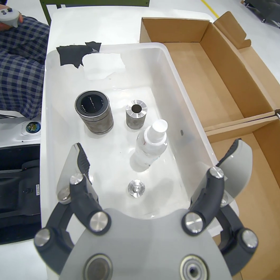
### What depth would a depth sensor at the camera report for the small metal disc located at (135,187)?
8.8 in from the camera.

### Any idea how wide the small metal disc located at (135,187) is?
Looks like 1.2 in.

